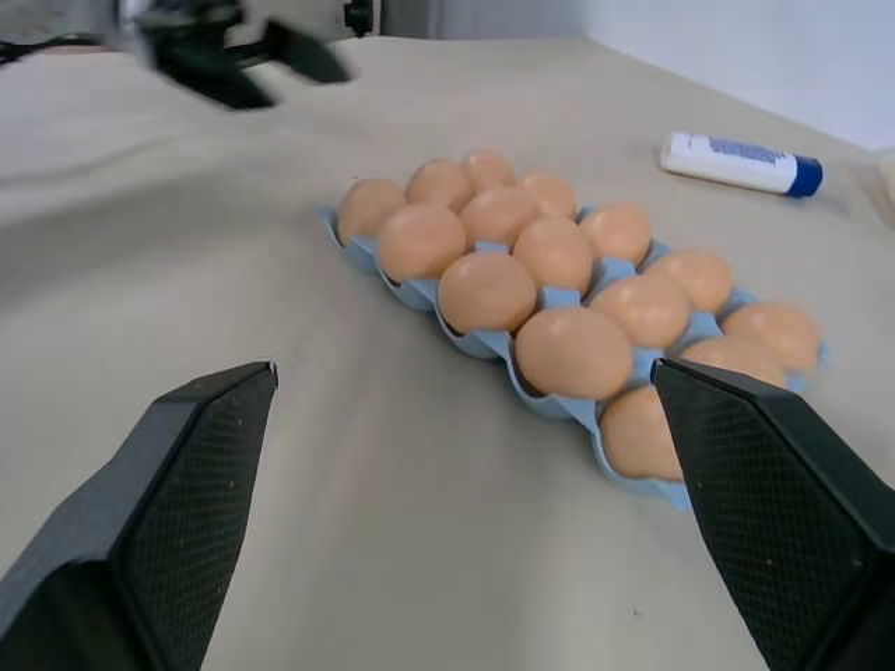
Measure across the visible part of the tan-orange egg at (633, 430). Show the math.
Actual size ≈ 3.3 cm
Edges: (623, 395), (647, 477)
Size in pixels = √((647 - 623)² + (477 - 395)²) = 85 px
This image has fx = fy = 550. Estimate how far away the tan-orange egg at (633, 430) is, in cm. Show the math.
Distance from the camera = focal length · actual size / size in pixels = 550 · 3.3 / 85 = 21.4 cm
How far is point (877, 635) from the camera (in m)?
0.056
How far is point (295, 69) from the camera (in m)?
0.363
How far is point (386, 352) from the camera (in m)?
0.282
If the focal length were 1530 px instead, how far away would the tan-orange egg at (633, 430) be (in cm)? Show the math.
Distance from the camera = focal length · actual size / size in pixels = 1530 · 3.3 / 85 = 59.4 cm
